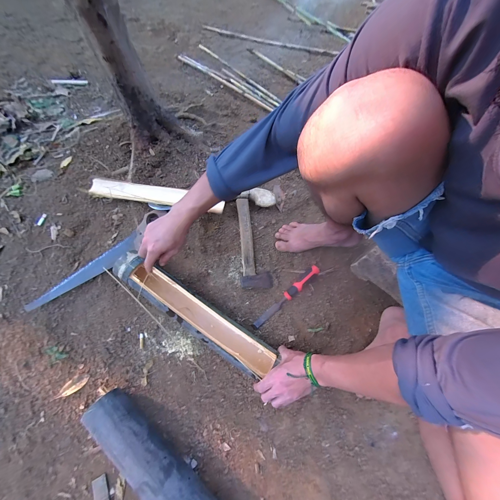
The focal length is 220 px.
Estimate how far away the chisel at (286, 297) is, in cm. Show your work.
Endpoints: (253, 327), (318, 267)
Physical size ≈ 24.2 cm
Apparent size = √((318 − 253)² + (327 − 267)²) = 88 px
Distance from the camera = focal length × physical size ÷ apparent size = 220 × 24.2 ÷ 88 = 60.5 cm
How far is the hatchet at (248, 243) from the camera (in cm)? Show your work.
Endpoints: (247, 198), (252, 288)
Physical size ≈ 26.3 cm
Apparent size = √((252 − 247)² + (288 − 198)²) = 90 px
Distance from the camera = focal length × physical size ÷ apparent size = 220 × 26.3 ÷ 90 = 64.3 cm
